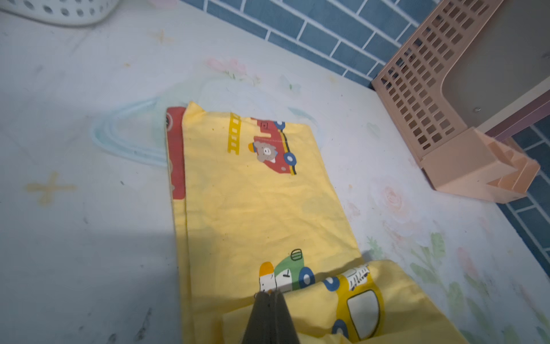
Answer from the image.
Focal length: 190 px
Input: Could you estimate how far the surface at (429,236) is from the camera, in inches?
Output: 11.2 in
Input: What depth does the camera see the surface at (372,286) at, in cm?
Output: 17.0 cm
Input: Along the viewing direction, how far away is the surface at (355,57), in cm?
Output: 46.5 cm
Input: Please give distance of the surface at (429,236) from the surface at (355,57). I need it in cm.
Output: 40.0 cm
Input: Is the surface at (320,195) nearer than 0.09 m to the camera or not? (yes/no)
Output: No
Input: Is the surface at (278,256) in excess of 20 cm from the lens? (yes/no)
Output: No
